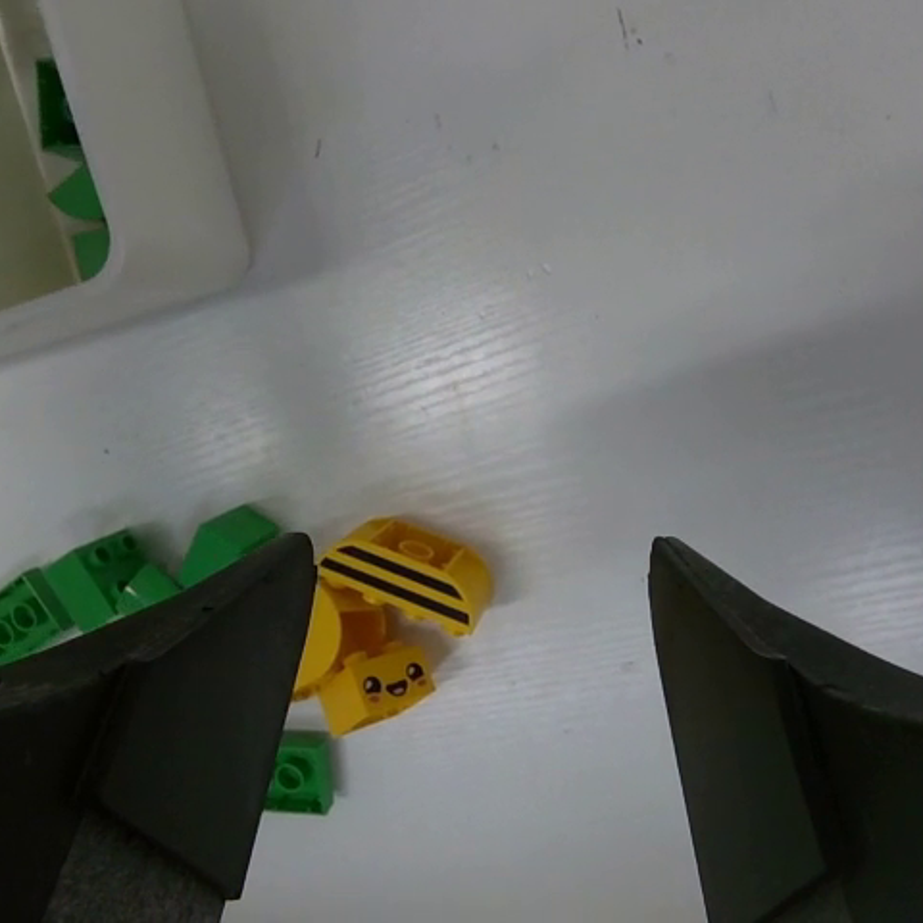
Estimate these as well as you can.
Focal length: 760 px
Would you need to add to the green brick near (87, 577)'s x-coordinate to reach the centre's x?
Yes.

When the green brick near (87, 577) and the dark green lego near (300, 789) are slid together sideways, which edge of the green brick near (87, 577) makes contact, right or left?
Right.

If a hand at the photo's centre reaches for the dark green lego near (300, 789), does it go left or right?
Left.

